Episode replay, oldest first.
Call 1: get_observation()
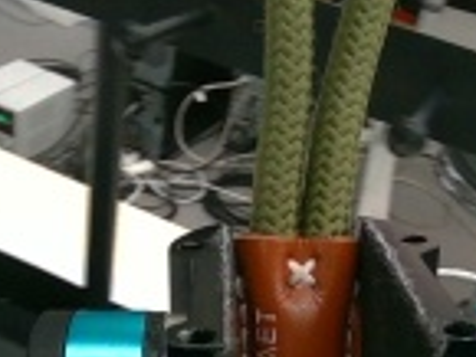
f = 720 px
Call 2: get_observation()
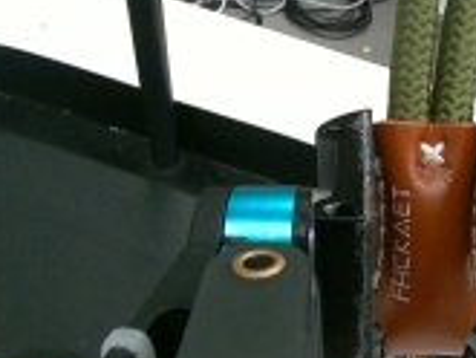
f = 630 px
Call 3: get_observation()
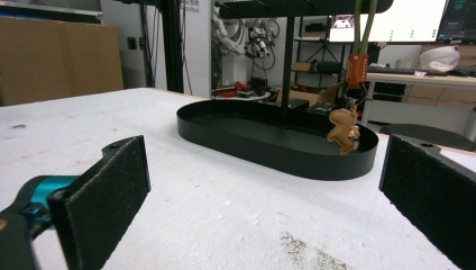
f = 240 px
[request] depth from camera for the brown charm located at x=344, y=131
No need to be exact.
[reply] about 0.27 m
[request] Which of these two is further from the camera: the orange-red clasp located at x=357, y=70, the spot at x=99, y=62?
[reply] the spot at x=99, y=62
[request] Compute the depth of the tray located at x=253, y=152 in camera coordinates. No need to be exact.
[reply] about 0.29 m
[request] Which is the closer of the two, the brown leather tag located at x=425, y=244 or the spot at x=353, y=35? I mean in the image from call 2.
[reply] the brown leather tag located at x=425, y=244
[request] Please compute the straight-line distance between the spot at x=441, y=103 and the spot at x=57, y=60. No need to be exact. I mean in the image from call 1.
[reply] about 1.98 m
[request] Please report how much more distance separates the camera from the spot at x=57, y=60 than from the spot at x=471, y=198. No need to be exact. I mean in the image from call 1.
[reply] about 1.09 m
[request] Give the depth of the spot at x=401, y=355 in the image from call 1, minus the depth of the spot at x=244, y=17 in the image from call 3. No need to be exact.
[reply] -0.30 m
